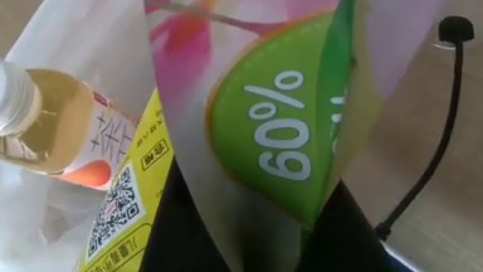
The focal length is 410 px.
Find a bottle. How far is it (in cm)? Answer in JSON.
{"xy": [55, 130], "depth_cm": 23.1}
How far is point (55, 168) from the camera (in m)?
0.244
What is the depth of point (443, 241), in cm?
27.2
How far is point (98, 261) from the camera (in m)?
0.108
